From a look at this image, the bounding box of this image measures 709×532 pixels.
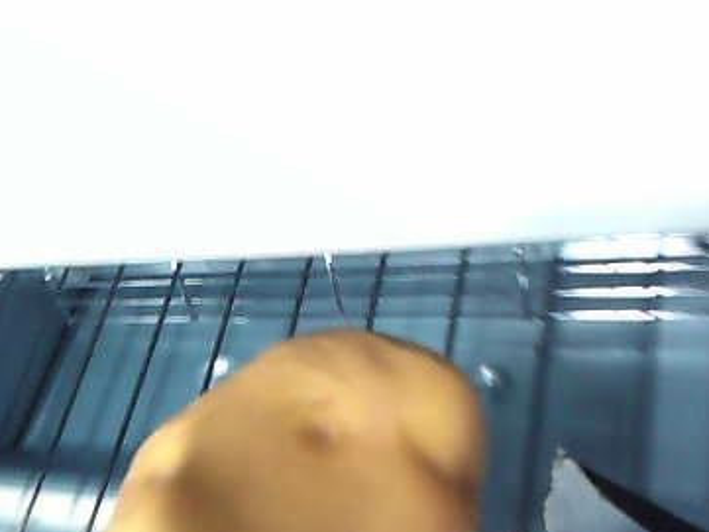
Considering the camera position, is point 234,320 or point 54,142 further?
point 234,320

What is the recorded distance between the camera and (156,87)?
0.10 meters

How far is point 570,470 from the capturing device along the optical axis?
0.13 metres

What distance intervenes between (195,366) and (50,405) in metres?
0.06

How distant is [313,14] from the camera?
9.3 cm

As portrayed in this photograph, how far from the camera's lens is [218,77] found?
0.323 feet

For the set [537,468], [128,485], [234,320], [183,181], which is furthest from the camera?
[234,320]

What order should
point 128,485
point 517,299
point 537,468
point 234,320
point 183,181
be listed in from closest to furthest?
point 183,181
point 128,485
point 537,468
point 517,299
point 234,320

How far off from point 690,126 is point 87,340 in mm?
306

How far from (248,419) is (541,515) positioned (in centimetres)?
5.0

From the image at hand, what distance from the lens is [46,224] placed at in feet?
0.37

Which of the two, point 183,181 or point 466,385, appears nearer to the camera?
point 183,181

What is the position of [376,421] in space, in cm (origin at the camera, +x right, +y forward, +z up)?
(0.4, 14.6, -2.6)

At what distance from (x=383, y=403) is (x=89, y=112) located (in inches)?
2.74

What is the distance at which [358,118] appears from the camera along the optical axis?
0.309ft

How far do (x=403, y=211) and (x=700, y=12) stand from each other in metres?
0.03

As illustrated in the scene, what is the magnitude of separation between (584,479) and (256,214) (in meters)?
0.06

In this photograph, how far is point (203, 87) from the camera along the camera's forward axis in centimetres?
9.9

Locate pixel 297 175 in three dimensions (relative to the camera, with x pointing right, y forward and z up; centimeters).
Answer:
(-0.6, 9.8, 1.0)

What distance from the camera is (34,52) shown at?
105 millimetres

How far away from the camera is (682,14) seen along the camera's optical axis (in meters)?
0.08

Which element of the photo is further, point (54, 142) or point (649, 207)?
point (54, 142)

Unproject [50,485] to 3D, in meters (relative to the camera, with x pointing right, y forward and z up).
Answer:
(-0.102, 0.288, -0.074)
